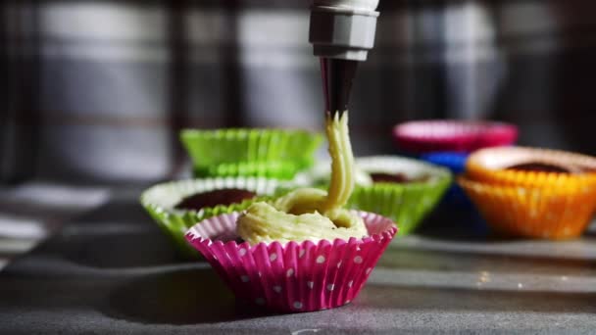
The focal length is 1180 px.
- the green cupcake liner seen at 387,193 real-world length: 2.7 inches
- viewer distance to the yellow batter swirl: 16.1 inches
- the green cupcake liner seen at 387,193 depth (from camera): 19.2 inches
